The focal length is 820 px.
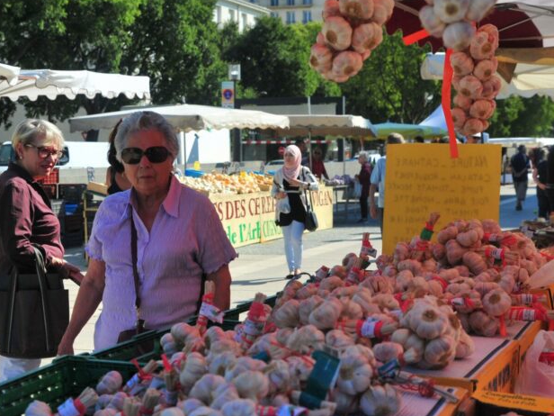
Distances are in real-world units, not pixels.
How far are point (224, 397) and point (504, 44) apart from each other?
5765 mm

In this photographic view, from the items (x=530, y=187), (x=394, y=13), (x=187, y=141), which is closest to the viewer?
(x=394, y=13)

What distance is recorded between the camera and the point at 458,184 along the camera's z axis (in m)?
4.16

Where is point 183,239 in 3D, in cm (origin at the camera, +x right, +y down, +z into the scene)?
(-37, 13, 331)

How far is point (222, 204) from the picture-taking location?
45.9ft

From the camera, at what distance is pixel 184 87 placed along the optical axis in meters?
45.3

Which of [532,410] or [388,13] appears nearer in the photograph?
[532,410]

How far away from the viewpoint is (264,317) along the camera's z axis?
2487mm

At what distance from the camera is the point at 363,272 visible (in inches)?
126

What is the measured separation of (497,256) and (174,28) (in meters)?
41.3

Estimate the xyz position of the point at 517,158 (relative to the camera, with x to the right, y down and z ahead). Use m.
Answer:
(7.05, -1.44, 23.75)

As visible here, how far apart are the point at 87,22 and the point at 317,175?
13973mm

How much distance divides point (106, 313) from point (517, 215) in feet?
64.9

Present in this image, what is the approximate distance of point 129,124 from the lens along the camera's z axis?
130 inches

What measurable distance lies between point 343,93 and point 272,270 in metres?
48.4

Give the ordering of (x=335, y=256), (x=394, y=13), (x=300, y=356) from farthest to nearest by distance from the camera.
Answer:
(x=335, y=256) → (x=394, y=13) → (x=300, y=356)

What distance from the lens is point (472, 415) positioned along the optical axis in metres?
2.07

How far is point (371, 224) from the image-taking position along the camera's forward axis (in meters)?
19.4

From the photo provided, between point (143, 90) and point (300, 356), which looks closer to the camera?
point (300, 356)

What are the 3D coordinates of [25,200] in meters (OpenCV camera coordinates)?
(-1.27, -0.04, 4.20)

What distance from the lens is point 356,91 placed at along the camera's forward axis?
52.1 meters

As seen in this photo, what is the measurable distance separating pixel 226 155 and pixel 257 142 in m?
4.61

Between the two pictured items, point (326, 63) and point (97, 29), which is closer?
point (326, 63)
